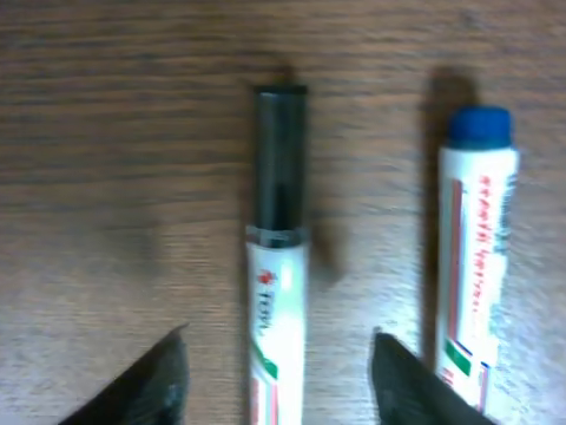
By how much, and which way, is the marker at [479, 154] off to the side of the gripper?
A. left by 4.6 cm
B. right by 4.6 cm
B.

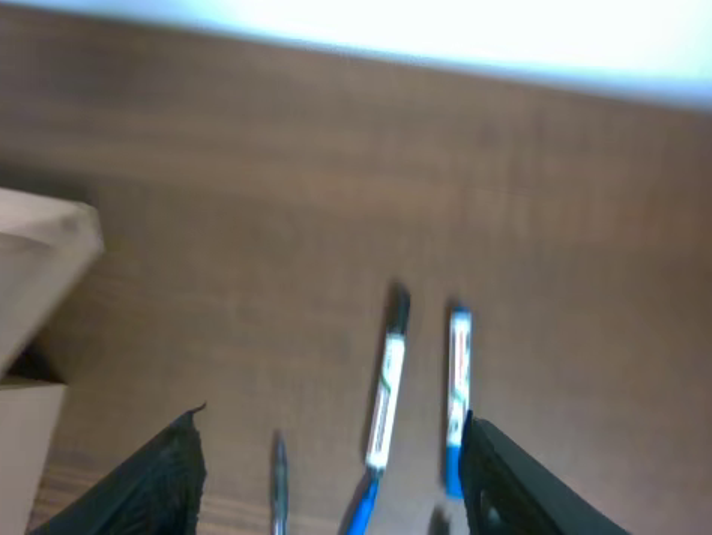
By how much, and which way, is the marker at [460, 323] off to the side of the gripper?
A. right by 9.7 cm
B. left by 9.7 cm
A.

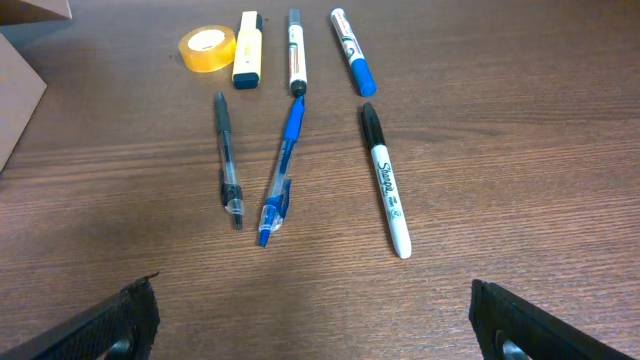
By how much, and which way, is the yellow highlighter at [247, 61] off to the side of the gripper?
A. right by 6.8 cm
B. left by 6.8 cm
B.

